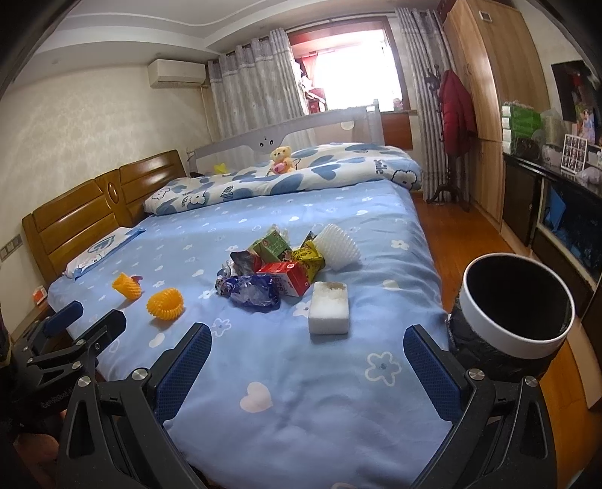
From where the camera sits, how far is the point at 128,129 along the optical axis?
1415 millimetres

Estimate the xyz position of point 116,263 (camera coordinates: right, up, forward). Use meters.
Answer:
(-0.946, -0.020, 0.875)

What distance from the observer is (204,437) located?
168 mm

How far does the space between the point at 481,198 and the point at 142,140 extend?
320.9cm

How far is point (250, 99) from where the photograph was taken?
2155 mm

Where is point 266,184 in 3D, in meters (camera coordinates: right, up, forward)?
(-0.219, 0.415, 1.241)

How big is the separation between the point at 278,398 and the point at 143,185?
2166mm

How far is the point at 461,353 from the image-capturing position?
0.785ft

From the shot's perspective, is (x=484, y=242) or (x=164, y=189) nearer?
(x=484, y=242)

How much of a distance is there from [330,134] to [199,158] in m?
1.336

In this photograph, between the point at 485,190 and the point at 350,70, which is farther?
the point at 350,70

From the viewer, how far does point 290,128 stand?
5.315ft

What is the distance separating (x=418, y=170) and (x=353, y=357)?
107.9cm

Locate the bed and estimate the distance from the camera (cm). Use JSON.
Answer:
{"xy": [301, 394], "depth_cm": 20.9}

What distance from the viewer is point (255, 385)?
22.7cm

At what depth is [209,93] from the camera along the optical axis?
217.5 cm

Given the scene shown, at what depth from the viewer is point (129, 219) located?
150.8cm

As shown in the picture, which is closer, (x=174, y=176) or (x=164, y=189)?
(x=164, y=189)
